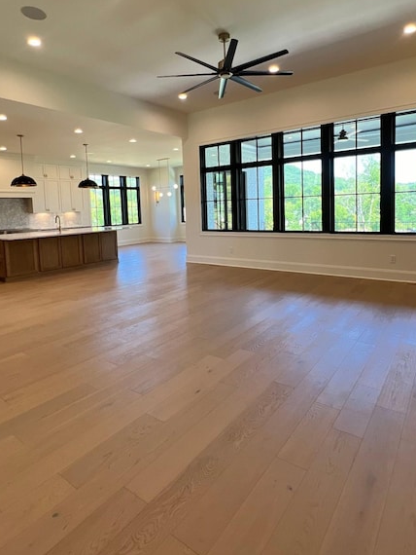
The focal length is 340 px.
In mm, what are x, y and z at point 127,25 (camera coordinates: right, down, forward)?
(-893, -2801, 3489)

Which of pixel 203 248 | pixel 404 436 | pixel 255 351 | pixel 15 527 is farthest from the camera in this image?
pixel 203 248

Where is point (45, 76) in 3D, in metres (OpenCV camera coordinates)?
(-2.35, -2.90, 4.62)

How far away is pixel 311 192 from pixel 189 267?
2.92 m

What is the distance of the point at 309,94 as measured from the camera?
562 centimetres

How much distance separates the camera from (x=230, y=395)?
2.46m

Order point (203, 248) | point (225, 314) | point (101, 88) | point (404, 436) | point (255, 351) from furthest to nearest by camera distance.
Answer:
point (203, 248)
point (101, 88)
point (225, 314)
point (255, 351)
point (404, 436)

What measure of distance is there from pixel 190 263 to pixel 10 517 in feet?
20.8

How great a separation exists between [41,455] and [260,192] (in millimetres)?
5797

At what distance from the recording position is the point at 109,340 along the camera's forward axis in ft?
11.5

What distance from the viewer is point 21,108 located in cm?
470

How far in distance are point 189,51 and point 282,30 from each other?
1213 mm

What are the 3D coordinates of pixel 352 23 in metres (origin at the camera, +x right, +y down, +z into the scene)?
(1.68, -2.95, 3.64)

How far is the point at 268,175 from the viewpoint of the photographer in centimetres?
654

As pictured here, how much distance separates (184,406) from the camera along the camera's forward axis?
2.35 m

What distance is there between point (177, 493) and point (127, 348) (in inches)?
68.6

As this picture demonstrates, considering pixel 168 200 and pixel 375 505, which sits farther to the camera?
pixel 168 200

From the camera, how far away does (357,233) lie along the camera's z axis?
5.68m

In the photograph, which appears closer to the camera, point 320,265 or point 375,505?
point 375,505

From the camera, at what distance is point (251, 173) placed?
6.79m

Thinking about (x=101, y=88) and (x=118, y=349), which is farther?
(x=101, y=88)

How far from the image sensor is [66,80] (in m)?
4.87

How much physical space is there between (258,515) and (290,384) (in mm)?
1097
